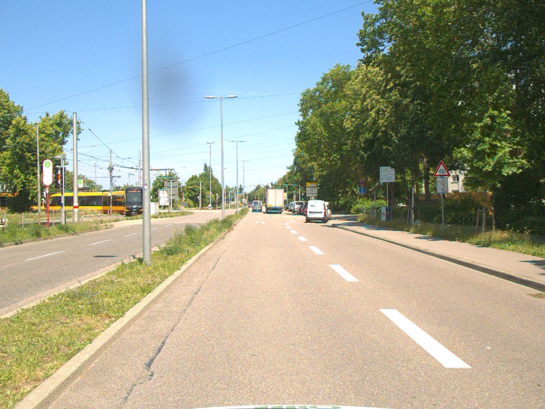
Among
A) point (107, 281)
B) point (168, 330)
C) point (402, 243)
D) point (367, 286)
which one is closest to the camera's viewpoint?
point (168, 330)

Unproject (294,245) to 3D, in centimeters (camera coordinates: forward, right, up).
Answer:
(2057, 81, -145)

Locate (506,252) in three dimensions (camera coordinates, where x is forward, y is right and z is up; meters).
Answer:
(16.56, 7.02, -1.37)

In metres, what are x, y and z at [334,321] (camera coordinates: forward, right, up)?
(7.39, 0.83, -1.49)

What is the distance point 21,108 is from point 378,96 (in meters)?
55.1

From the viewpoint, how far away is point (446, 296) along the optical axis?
9.58 metres

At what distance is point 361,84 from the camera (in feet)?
160

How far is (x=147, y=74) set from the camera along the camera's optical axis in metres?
12.0

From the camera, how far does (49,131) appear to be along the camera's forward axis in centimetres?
6949

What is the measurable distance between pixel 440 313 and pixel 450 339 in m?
1.56

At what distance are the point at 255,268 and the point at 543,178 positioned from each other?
21.3m

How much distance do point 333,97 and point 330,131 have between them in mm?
4598

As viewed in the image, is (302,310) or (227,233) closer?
(302,310)

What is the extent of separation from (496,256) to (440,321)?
9071mm

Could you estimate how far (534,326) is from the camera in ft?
23.9

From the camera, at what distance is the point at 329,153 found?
2975 inches

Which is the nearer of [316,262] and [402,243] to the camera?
[316,262]

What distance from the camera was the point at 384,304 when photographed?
28.6 feet

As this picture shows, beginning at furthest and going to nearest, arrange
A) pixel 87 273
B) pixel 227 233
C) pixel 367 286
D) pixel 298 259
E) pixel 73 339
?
pixel 227 233, pixel 298 259, pixel 87 273, pixel 367 286, pixel 73 339

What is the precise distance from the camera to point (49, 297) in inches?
361

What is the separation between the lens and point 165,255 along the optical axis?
1455 centimetres

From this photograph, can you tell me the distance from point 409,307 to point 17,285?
7.57 meters

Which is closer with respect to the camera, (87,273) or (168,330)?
(168,330)
